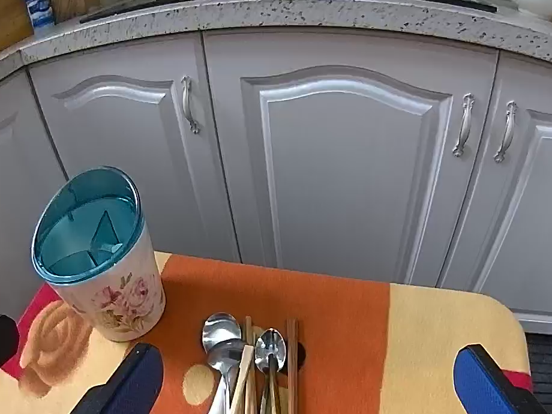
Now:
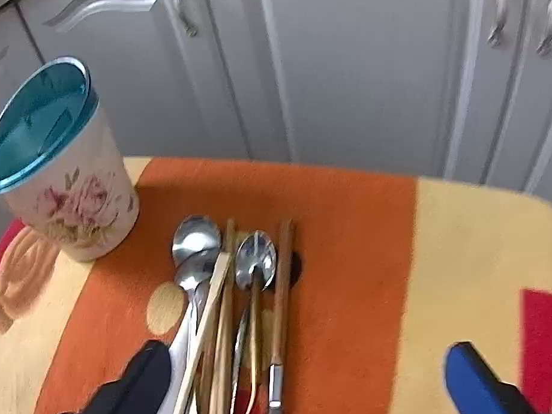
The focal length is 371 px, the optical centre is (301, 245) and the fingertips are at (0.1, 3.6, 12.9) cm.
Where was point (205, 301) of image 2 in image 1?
[236, 381]
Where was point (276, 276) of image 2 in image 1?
[287, 362]
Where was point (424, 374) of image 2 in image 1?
out of view
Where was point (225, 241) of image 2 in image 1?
[246, 334]
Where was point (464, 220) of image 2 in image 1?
[425, 317]
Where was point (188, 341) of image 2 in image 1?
[224, 411]
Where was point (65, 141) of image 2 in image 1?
[123, 251]
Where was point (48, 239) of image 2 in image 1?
[84, 319]
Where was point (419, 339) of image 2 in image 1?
[392, 407]
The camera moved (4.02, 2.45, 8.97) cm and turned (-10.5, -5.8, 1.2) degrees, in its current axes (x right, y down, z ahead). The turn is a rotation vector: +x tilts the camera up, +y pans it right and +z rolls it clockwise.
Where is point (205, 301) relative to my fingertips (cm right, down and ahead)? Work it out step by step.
In image 1: (236, 381)
Lens distortion: small
With the camera's turn undone = (236, 381) rotated by (10.5, 5.8, -1.2) degrees = (278, 308)
Disparity in x = 278 - 205 = 73 px
Pixels from centre = 278 - 301 = -23 px
Depth = (focal length * move right - pixels from centre * move ahead) / disparity = (371 * 4.02 - (-23) * 8.97) / 73 = (1491.42 - (-206.31)) / 73 = 1697.73 / 73 = 23.3 cm
Right of the camera ~ -6.2 cm
Down from the camera ~ 3.6 cm
From the fingertips = (right, down, depth) - fingertips = (-6.2, 3.6, 23.3) - (0.1, 3.6, 12.9) = (-6.3, 0.0, 10.4) cm
Between the fingers? no
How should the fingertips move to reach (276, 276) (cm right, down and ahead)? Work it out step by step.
In image 1: (287, 362)
Lens distortion: small
With the camera's turn undone = (287, 362) rotated by (10.5, 5.8, -1.2) degrees = (326, 291)
Disparity in x = 326 - 276 = 50 px
Pixels from centre = 326 - 301 = 25 px
Depth = (focal length * move right - pixels from centre * move ahead) / disparity = (371 * 4.02 - 25 * 8.97) / 50 = (1491.42 - 224.25) / 50 = 1267.17 / 50 = 25.3 cm
Right of the camera = (x - centre x) * depth / focal length = (276 - 301) * 25.3 / 371 = -1.7 cm
Down from the camera = (y - centre y) * depth / focal length = (276 - 245) * 25.3 / 371 = 2.1 cm
From the fingertips = (right, down, depth) - fingertips = (-1.7, 2.1, 25.3) - (0.1, 3.6, 12.9) = (-1.8, -1.5, 12.4) cm
Between the fingers? no
